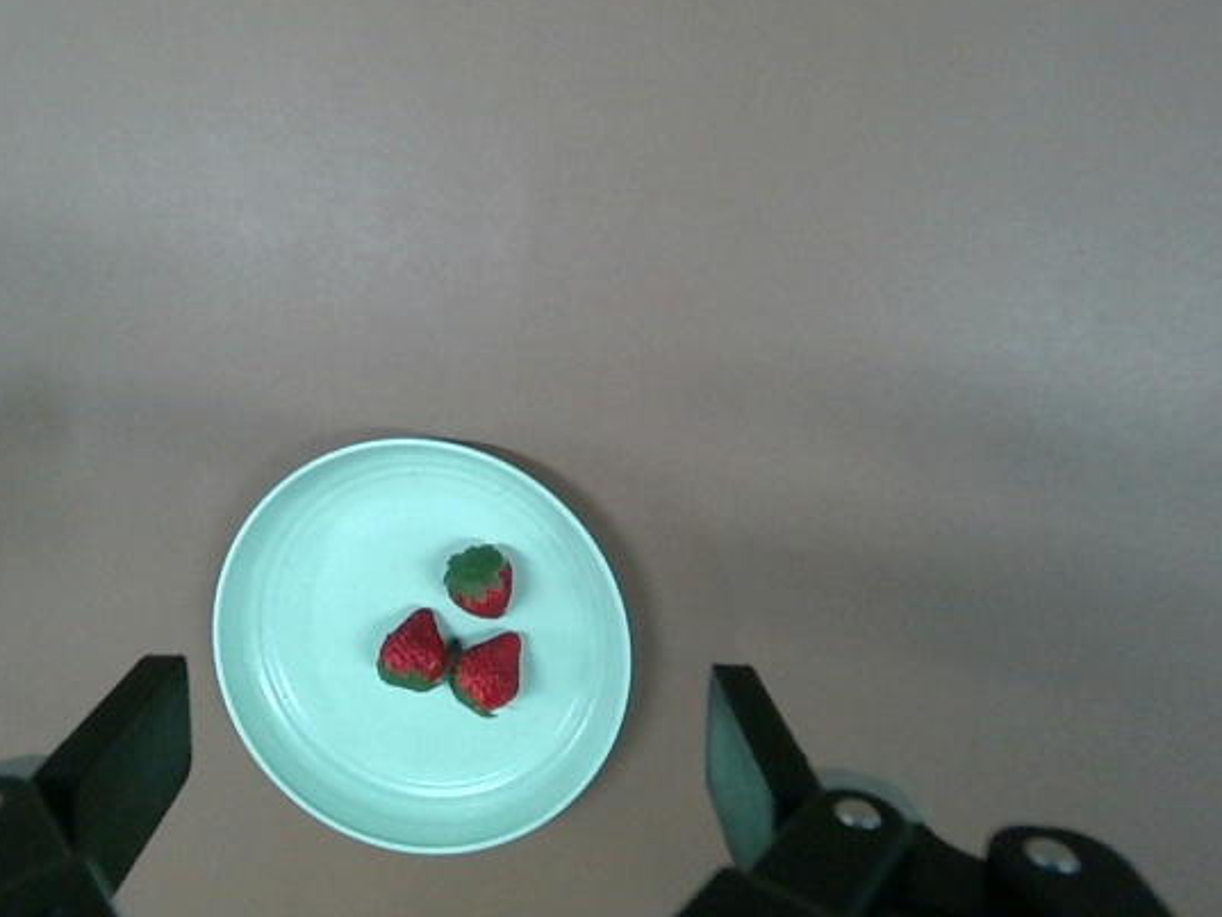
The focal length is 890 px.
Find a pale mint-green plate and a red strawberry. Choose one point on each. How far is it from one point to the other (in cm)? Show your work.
Pale mint-green plate: at (344, 551), depth ≈ 43.1 cm
Red strawberry: at (481, 574), depth ≈ 40.0 cm
Gap across the image ≈ 6.8 cm
Depth gap = 43.1 − 40.0 = 3.1 cm
Total distance = √(gap across the image² + depth gap²) = √(6.8² + 3.1²) = 7.5 cm
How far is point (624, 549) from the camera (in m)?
0.414
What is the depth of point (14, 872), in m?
0.088
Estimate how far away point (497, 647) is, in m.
0.408
